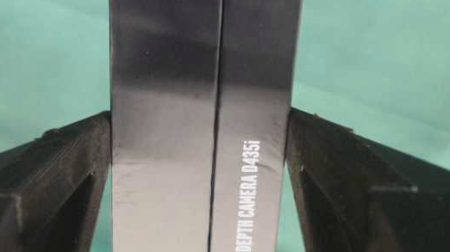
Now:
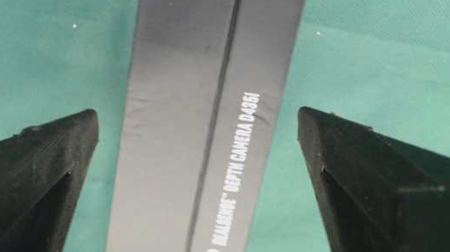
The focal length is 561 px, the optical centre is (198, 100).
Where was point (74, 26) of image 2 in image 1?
hidden
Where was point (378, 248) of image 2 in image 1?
on the gripper
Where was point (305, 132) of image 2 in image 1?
on the gripper
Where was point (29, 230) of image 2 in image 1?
on the gripper
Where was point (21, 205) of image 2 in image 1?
on the gripper
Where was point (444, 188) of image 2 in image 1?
on the gripper
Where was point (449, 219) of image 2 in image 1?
on the gripper
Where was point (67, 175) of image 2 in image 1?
on the gripper
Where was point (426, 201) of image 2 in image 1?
on the gripper
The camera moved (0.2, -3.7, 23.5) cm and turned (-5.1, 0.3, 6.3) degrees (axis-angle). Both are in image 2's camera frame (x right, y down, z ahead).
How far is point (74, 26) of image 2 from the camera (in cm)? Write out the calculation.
In image 1: hidden, so can't triangulate
Estimated depth ≈ 28.5 cm
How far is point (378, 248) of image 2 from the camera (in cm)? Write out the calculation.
In image 1: it moves with the camera, so can't triangulate
Estimated depth ≈ 12.1 cm
